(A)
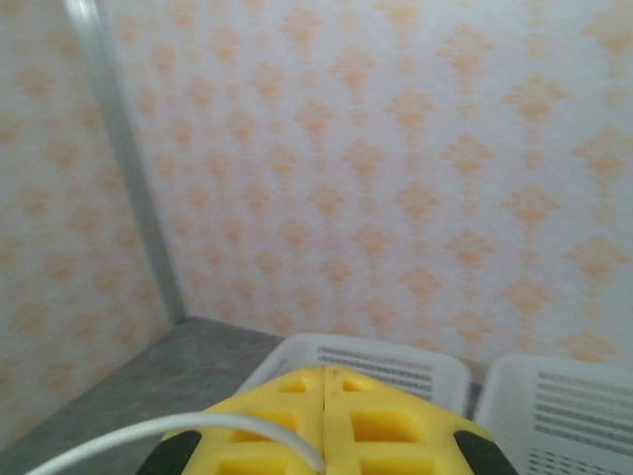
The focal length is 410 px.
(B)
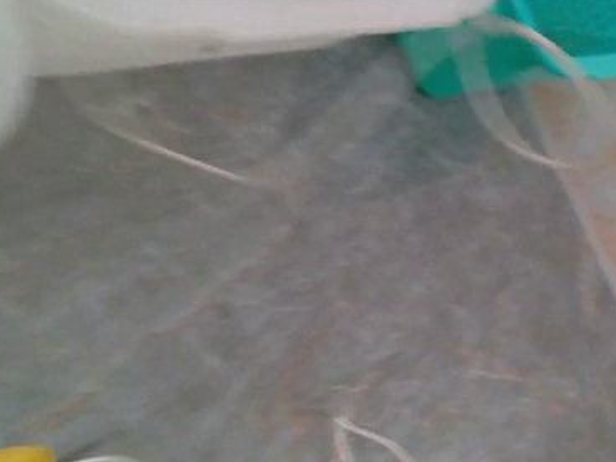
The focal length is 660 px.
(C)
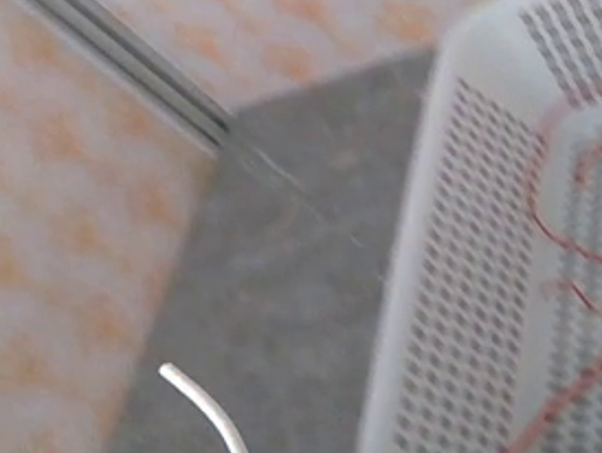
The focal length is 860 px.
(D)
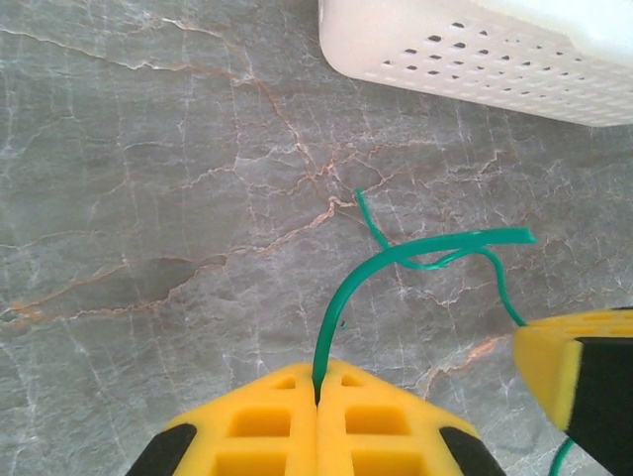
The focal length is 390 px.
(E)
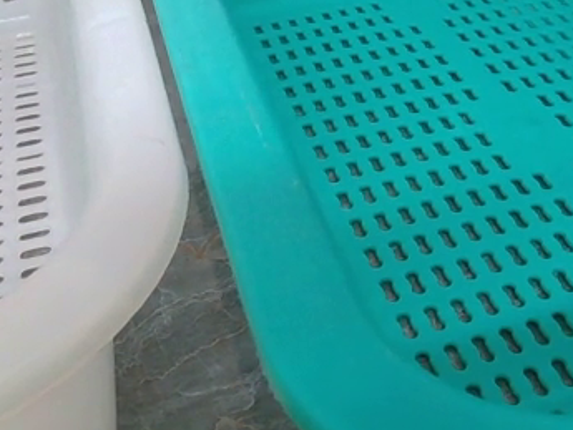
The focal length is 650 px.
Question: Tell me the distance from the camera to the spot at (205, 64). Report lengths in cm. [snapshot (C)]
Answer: 89 cm.

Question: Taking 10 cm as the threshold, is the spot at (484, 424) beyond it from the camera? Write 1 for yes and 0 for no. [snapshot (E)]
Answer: 0

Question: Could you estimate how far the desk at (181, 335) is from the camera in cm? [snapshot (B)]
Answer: 28 cm.

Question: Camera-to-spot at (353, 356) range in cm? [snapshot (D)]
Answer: 17 cm.

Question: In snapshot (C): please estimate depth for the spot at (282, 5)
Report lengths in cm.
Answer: 78 cm.

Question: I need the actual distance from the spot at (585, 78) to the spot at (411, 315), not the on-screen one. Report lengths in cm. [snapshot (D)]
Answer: 12 cm.

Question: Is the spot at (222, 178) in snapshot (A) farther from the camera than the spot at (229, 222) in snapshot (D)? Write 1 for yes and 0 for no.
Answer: 1

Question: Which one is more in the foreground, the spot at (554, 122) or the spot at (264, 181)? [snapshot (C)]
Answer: The spot at (554, 122).

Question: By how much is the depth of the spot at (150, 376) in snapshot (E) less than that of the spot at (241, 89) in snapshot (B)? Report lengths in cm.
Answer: 16 cm.

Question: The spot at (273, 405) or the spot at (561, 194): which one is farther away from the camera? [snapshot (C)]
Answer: The spot at (273, 405).

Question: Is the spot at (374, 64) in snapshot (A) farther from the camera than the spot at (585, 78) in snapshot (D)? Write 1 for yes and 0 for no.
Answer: 1

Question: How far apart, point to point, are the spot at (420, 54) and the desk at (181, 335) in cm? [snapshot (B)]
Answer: 25 cm.

